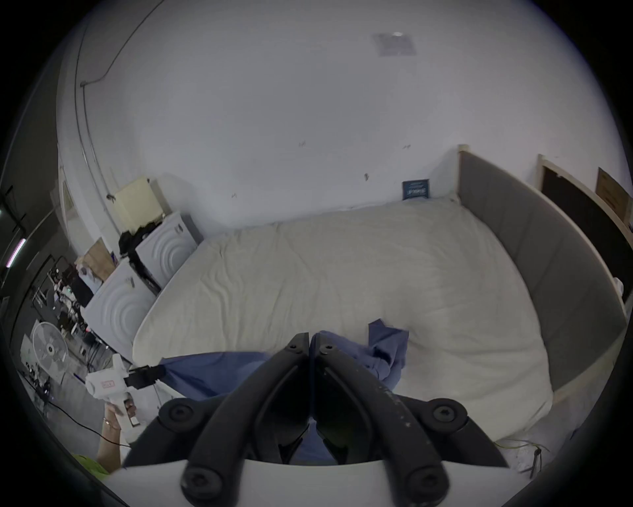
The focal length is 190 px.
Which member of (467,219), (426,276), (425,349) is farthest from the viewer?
(467,219)

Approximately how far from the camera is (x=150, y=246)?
107.5 centimetres

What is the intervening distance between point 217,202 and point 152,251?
2.220 ft

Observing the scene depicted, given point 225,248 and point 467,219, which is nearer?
point 467,219

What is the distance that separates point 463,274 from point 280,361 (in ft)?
2.310

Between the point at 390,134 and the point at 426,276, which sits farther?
the point at 390,134

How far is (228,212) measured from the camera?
144.7 centimetres

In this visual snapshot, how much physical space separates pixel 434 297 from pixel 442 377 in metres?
0.258

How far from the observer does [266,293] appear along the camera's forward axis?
2.504 ft

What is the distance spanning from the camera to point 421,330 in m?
0.459

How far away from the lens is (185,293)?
0.934m

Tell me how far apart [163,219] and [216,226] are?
22.51 inches

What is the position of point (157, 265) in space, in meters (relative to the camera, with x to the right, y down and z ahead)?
(-1.246, 0.087, 1.124)

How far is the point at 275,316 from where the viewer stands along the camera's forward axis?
2.157 feet

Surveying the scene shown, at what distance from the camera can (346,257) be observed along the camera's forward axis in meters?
0.805

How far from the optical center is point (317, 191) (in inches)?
47.89

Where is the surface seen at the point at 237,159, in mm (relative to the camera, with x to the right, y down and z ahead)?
(-559, -668, 1144)

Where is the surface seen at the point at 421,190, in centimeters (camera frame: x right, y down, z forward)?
(69.0, -41.3, 106.0)

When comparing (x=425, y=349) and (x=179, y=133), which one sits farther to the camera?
(x=179, y=133)

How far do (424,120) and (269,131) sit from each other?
94.2 centimetres

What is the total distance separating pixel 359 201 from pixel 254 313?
945 millimetres

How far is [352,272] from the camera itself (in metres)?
0.726

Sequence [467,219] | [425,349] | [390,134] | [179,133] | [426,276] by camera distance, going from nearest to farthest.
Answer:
1. [425,349]
2. [426,276]
3. [467,219]
4. [390,134]
5. [179,133]
